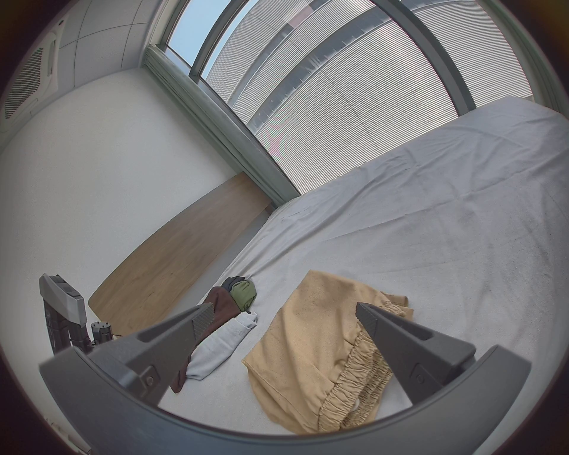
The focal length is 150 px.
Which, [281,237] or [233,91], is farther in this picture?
[233,91]

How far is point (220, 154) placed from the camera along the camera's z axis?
1.297 m

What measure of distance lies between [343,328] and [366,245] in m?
0.208

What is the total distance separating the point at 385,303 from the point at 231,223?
1.082 meters

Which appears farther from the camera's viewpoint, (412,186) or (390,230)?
(412,186)

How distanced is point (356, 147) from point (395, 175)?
0.568 m

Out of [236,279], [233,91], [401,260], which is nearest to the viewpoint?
[401,260]

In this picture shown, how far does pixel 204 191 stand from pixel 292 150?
765 millimetres

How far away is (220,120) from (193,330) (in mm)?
1415

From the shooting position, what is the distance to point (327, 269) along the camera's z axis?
0.359 meters

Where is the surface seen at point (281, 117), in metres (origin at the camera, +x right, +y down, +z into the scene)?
(-0.024, -0.827, 1.000)

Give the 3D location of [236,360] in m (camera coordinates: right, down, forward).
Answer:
(-0.115, 0.322, 0.290)

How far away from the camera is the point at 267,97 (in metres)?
0.945

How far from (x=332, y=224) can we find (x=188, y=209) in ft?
3.041

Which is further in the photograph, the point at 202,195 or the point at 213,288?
the point at 202,195

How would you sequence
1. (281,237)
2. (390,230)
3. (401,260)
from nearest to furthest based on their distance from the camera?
(401,260), (390,230), (281,237)

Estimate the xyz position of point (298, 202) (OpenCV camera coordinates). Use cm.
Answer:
(10.0, -17.7, 107.1)

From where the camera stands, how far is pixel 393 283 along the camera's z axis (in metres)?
0.212

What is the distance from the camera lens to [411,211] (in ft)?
0.961

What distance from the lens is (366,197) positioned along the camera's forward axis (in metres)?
0.489

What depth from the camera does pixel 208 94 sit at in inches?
39.69

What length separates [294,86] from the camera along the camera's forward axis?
0.820 metres

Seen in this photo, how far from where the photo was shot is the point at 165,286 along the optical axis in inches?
28.01
